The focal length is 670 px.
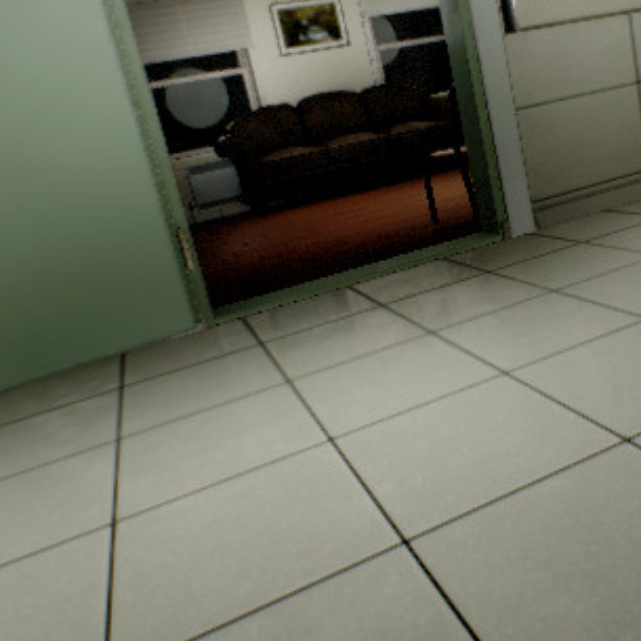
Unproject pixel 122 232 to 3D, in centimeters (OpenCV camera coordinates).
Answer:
(-76, -37, 283)

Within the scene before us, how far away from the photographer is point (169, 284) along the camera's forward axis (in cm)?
293

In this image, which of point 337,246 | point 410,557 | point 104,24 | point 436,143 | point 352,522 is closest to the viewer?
point 410,557

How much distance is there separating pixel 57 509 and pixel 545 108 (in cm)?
279

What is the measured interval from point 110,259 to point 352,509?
181cm

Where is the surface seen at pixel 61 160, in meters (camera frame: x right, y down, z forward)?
(-0.95, -0.62, 2.71)

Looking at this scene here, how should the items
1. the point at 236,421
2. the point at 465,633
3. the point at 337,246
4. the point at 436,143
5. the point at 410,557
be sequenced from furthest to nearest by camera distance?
1. the point at 436,143
2. the point at 337,246
3. the point at 236,421
4. the point at 410,557
5. the point at 465,633

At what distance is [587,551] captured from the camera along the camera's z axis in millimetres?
1063

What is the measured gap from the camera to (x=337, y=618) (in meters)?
1.11

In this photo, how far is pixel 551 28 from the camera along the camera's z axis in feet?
10.5

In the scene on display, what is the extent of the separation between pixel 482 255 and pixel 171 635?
235 centimetres

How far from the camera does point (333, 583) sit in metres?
1.19

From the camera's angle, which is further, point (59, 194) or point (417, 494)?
point (59, 194)

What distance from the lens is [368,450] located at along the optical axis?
5.24 ft

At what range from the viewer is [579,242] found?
2931mm

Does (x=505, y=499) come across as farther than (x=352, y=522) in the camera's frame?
No

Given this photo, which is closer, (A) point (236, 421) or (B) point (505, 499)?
(B) point (505, 499)

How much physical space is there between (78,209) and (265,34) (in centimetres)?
564

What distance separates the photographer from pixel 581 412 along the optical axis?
1479 mm

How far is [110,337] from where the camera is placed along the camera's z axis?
2892 millimetres

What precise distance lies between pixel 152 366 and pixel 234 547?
1445mm

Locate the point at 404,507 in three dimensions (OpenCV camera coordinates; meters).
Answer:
(0.17, 0.36, 1.34)

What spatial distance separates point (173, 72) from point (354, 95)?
2011mm
